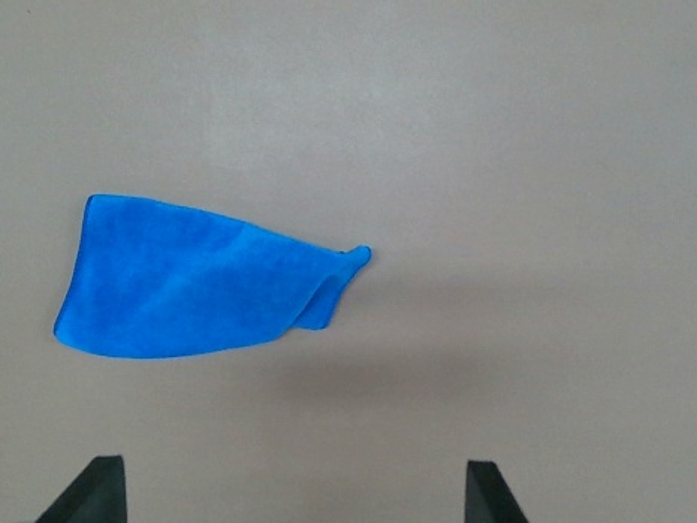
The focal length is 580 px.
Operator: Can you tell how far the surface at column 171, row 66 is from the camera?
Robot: 535 mm
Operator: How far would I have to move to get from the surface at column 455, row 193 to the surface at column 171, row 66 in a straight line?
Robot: 292 mm
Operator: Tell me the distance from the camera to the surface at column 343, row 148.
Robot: 547 mm
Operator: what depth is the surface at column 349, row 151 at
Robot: 548 mm
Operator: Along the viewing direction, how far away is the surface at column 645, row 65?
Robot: 539 mm
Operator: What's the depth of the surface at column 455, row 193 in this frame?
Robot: 554 mm
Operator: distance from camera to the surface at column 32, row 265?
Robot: 560 mm
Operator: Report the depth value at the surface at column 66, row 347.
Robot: 571 mm
